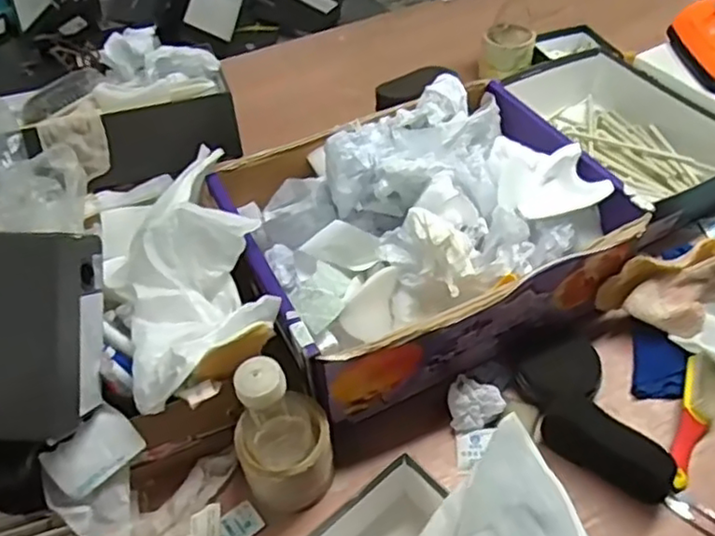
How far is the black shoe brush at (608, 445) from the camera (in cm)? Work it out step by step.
Edge pixels: (548, 409), (672, 489)
Real size across the view ≈ 14.6 cm
Size in pixels = √((672 - 548)² + (489 - 409)²) = 148 px
Focal length ≈ 670 px
Distance = focal length × real size / size in pixels = 670 × 14.6 / 148 = 66.1 cm
